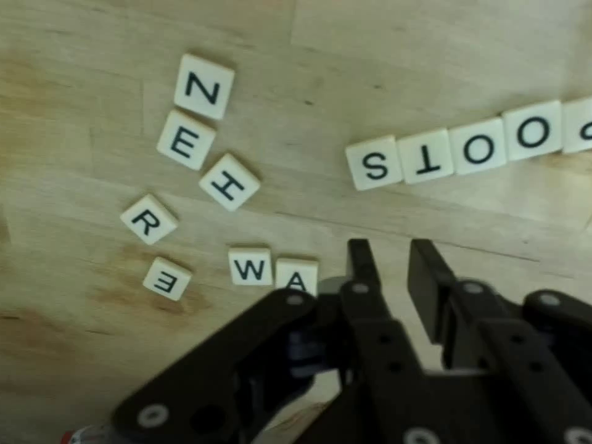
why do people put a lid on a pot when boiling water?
The lid traps heat and steam, so the water boils faster.
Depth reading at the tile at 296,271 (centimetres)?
Around 20.3 centimetres
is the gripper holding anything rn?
No, nothing between the fingers
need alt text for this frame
A black robot gripper over a wooden surface scattered with white letter tiles.
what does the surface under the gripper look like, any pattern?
It's pale wood with visible grain, plank seams and a few darker brown patches.
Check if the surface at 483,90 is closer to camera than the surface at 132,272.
Yes
